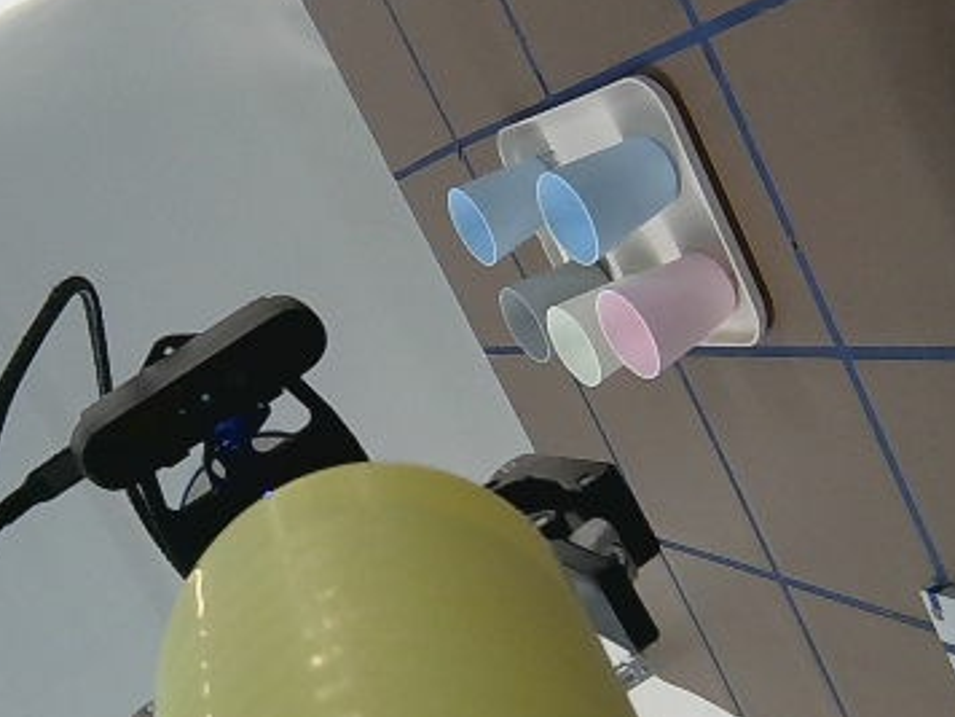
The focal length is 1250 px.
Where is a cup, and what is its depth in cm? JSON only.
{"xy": [596, 200], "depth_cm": 90.0}
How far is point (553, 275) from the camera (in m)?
1.11
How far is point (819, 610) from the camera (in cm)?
110.7
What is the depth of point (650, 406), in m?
1.19
